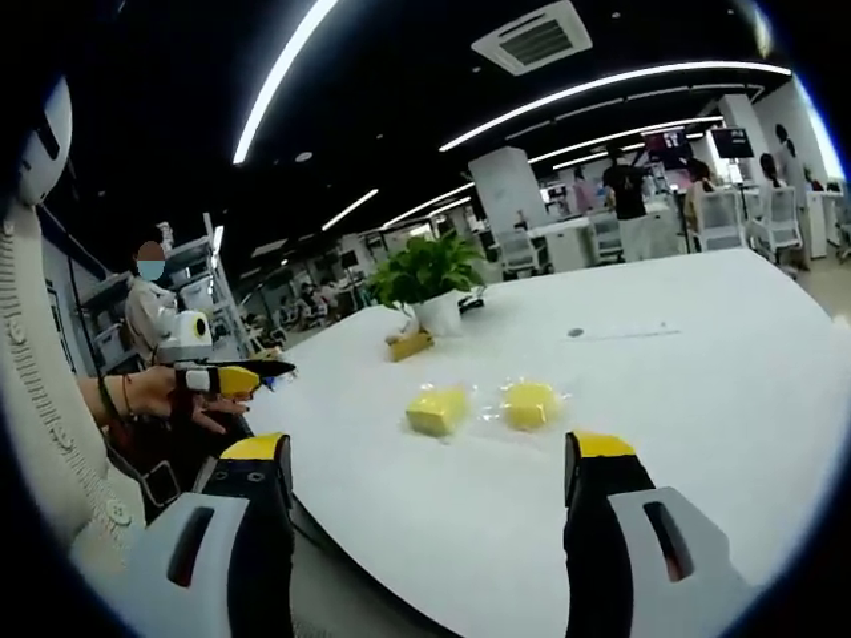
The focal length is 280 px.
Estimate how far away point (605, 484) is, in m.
0.06
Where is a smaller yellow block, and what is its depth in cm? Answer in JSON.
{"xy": [435, 412], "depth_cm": 43.4}
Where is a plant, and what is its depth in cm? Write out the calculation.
Pixel: (430, 269)
Edge pixels: (369, 282), (479, 254)
Size in pixels = sqrt((479 - 369)^2 + (282 - 254)^2) = 114 px
Real size: about 36.8 cm
Distance = focal length * real size / size in pixels = 280 * 36.8 / 114 = 90.4 cm
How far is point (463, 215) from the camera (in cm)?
560.2
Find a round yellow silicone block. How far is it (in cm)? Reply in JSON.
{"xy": [529, 404], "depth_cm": 37.0}
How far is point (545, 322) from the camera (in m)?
0.71
